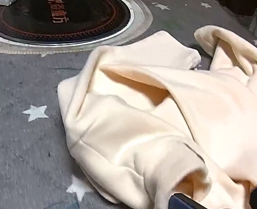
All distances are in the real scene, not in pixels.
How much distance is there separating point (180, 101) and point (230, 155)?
0.07m

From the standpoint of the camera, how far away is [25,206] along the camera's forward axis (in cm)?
18.1

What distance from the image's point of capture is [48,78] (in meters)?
0.29

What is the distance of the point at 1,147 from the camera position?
0.707 ft

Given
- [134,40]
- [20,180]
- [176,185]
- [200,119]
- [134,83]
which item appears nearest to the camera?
[176,185]

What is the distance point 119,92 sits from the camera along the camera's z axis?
271 millimetres

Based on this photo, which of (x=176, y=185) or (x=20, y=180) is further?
(x=20, y=180)

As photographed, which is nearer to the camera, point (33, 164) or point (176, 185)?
point (176, 185)

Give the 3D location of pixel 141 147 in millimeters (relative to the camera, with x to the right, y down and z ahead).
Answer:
(9, 27, 175)

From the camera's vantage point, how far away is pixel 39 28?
0.38 meters

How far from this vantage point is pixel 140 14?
1.453 feet

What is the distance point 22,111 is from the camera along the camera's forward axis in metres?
0.25

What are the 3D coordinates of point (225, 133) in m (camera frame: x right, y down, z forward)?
(0.090, 0.024, 0.240)

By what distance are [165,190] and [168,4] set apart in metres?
0.42

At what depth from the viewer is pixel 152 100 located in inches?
10.42

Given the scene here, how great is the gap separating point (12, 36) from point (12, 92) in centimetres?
12.8

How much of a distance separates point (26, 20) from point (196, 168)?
0.35 meters

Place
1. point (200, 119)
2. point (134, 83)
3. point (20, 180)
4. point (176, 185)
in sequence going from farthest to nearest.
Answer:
point (134, 83) > point (200, 119) > point (20, 180) > point (176, 185)

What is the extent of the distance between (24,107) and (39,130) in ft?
0.11

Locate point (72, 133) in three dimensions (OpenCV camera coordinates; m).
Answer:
(-0.034, 0.018, 0.165)

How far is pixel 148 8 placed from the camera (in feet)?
1.53

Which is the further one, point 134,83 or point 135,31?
point 135,31

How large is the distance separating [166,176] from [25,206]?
10.6 centimetres
